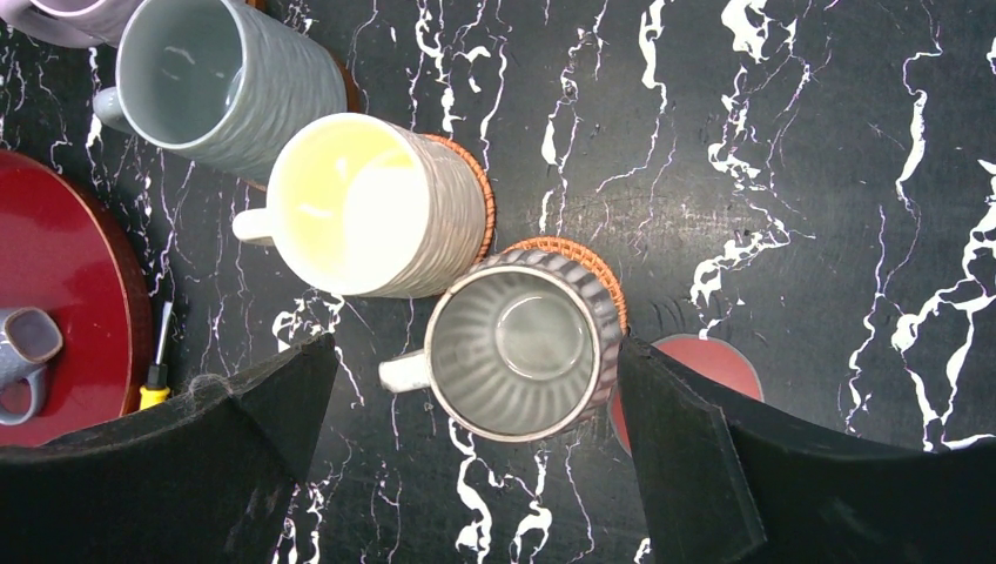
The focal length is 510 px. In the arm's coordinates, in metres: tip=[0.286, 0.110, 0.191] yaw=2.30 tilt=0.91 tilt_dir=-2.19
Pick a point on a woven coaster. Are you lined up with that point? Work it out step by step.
Woven coaster: pixel (482, 181)
Spot straight below the gripper: (557, 318)
Gap right in the picture ≈ -0.047 m
Gap up in the picture ≈ 0.087 m
Picture right, in the arm's axes = (cos(yaw), sin(yaw)) = (cos(2.30), sin(2.30)) = (-0.666, 0.746)
Picture up, in the arm's axes = (-sin(yaw), cos(yaw)) = (-0.746, -0.666)
Move = gap right × picture right + gap up × picture up = -0.047 × (-0.666, 0.746) + 0.087 × (-0.746, -0.666) = (-0.034, -0.093) m
New position = tip + move = (0.286, 0.110) + (-0.034, -0.093) = (0.252, 0.017) m
Distance to move = √((-0.034)² + (-0.093)²) = 0.099 m
Lined up (within 0.02 m)? 0.099 ≥ 0.02, so no
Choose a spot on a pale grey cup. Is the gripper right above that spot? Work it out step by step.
Pale grey cup: pixel (513, 364)
Spot straight below the gripper: (557, 318)
Gap right in the picture ≈ -0.027 m
Gap up in the picture ≈ -0.029 m
Picture right, in the arm's axes = (cos(yaw), sin(yaw)) = (cos(2.30), sin(2.30)) = (-0.666, 0.746)
Picture up, in the arm's axes = (-sin(yaw), cos(yaw)) = (-0.746, -0.666)
Move = gap right × picture right + gap up × picture up = -0.027 × (-0.666, 0.746) + (-0.029) × (-0.746, -0.666) = (0.040, -0.001) m
New position = tip + move = (0.286, 0.110) + (0.040, -0.001) = (0.326, 0.109) m
Distance to move = √(0.040² + (-0.001)²) = 0.040 m
Lined up (within 0.02 m)? 0.040 ≥ 0.02, so no
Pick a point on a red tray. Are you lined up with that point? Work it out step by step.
Red tray: pixel (71, 273)
Spot straight below the gripper: (557, 318)
Gap right in the picture ≈ -0.399 m
Gap up in the picture ≈ 0.034 m
Picture right, in the arm's axes = (cos(yaw), sin(yaw)) = (cos(2.30), sin(2.30)) = (-0.666, 0.746)
Picture up, in the arm's axes = (-sin(yaw), cos(yaw)) = (-0.746, -0.666)
Move = gap right × picture right + gap up × picture up = -0.399 × (-0.666, 0.746) + 0.034 × (-0.746, -0.666) = (0.240, -0.320) m
New position = tip + move = (0.286, 0.110) + (0.240, -0.320) = (0.526, -0.210) m
Distance to move = √(0.240² + (-0.320)²) = 0.400 m
Lined up (within 0.02 m)? 0.400 ≥ 0.02, so no
